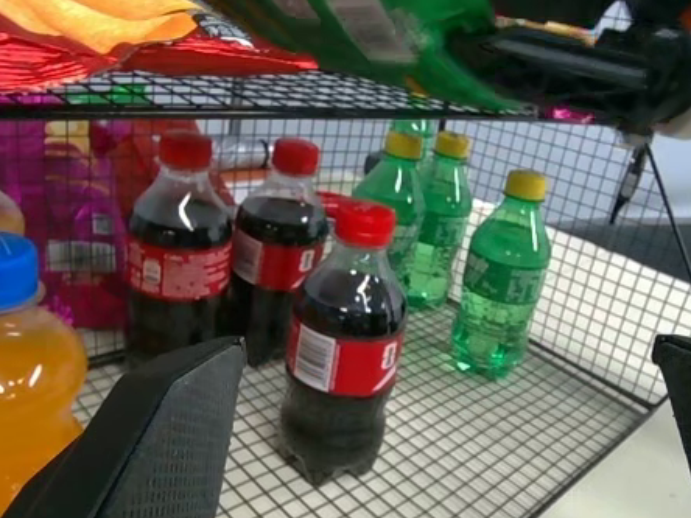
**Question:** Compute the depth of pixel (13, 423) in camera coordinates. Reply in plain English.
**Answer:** Pixel (13, 423) has a depth from the camera of 0.199m.

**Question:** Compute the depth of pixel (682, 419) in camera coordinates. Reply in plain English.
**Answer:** Pixel (682, 419) has a depth from the camera of 0.090m.

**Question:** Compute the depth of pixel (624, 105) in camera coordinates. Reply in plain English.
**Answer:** Pixel (624, 105) has a depth from the camera of 0.224m.

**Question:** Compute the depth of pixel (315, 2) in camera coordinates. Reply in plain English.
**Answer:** Pixel (315, 2) has a depth from the camera of 0.217m.

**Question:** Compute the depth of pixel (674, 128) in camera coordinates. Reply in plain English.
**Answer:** Pixel (674, 128) has a depth from the camera of 0.234m.

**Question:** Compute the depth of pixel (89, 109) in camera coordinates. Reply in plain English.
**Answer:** Pixel (89, 109) has a depth from the camera of 0.187m.

